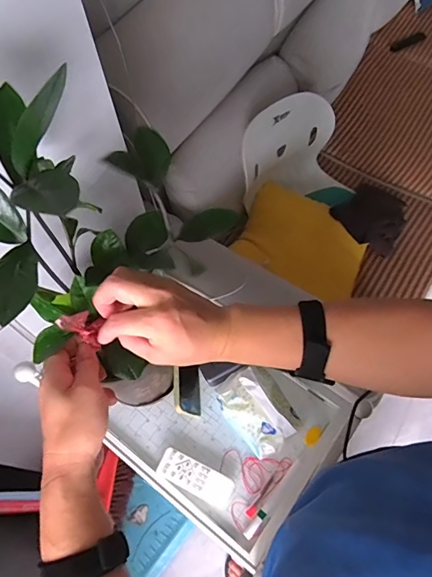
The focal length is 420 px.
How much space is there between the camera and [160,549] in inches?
47.53

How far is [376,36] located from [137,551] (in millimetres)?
1868

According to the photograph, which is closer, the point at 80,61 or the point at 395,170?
the point at 80,61

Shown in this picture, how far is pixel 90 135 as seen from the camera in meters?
0.515

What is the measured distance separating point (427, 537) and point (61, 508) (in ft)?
0.877

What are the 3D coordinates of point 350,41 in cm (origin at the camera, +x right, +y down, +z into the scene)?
(46.6, -85.4, 146.3)

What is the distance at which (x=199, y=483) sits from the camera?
25.60 inches

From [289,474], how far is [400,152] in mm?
1126

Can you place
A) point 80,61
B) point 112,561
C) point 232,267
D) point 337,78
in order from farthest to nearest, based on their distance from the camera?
point 337,78 → point 232,267 → point 80,61 → point 112,561

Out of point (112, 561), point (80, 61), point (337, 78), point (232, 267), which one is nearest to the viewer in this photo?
point (112, 561)

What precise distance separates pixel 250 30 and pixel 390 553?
1.190 meters

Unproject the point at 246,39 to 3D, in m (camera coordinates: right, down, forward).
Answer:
(0.080, -0.656, 1.113)

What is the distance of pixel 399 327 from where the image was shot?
13.83 inches

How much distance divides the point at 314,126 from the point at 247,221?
0.320m

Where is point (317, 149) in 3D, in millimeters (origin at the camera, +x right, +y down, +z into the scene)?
(301, -413, 1256)

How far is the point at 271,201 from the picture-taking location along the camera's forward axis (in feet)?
4.197

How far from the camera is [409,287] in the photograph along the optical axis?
1219 millimetres

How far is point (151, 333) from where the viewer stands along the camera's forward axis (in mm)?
374

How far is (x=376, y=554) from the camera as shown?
0.295 metres

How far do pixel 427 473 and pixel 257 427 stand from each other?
346 millimetres

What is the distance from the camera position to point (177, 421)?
713 millimetres

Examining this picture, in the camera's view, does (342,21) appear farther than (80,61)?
Yes
